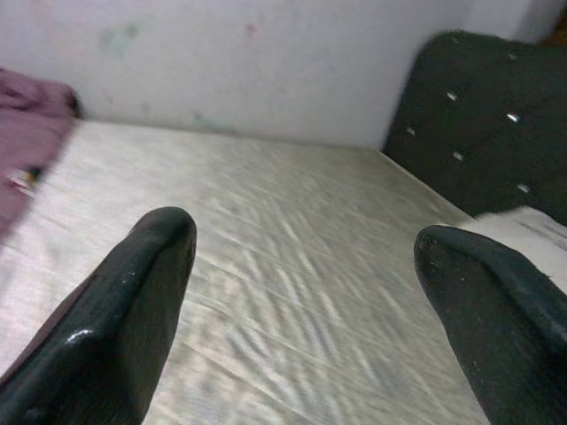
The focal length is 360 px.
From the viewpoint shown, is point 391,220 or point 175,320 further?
point 391,220

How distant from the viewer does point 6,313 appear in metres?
0.529

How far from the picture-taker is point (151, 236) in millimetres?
79

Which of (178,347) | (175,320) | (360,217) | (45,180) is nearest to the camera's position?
(175,320)

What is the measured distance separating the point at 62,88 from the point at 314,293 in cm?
99.0

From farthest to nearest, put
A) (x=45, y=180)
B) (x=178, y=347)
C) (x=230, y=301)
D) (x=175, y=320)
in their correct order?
1. (x=45, y=180)
2. (x=230, y=301)
3. (x=178, y=347)
4. (x=175, y=320)

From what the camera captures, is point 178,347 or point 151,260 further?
point 178,347

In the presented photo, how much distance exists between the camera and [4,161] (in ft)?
2.723

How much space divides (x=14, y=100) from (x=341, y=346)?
113.9 cm

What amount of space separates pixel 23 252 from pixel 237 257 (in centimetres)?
38.7

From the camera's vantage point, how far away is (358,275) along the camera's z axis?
0.803 metres

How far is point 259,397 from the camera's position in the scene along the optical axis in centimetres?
50.3

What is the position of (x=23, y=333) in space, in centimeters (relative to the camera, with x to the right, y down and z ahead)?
(-37.3, 17.2, 50.9)

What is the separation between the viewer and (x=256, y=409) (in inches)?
19.18

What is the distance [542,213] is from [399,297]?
566mm

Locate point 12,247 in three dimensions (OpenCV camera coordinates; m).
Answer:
(-0.493, 0.064, 0.646)

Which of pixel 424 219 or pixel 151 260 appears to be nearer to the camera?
pixel 151 260

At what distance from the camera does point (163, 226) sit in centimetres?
8.5

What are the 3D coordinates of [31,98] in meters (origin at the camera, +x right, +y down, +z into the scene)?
(-0.755, -0.335, 1.061)

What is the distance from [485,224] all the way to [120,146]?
3.518 ft

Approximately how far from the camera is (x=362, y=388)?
0.553m

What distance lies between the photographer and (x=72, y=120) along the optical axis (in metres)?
1.122

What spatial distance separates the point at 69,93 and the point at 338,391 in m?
1.134
